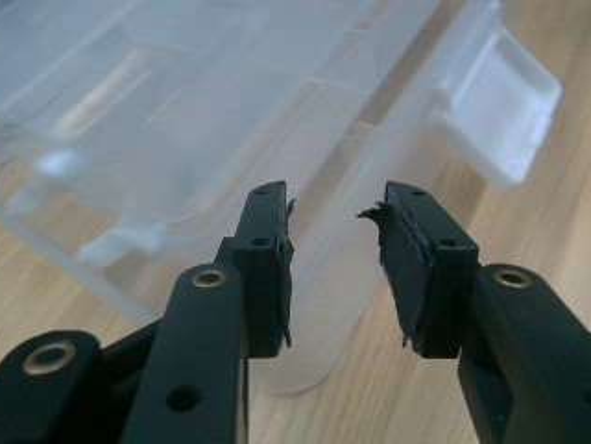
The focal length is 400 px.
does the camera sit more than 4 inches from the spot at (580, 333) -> No.
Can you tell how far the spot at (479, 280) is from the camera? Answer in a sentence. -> Seen from the camera, the spot at (479, 280) lies at a depth of 2.9 inches.
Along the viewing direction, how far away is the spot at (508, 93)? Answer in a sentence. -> The photo places the spot at (508, 93) at a depth of 7.1 inches.
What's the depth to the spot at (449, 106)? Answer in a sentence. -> The estimated depth of the spot at (449, 106) from the camera is 6.4 inches.
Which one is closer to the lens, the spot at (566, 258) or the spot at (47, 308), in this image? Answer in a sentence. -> Of the spot at (566, 258) and the spot at (47, 308), the one in front from the camera's view is the spot at (566, 258).
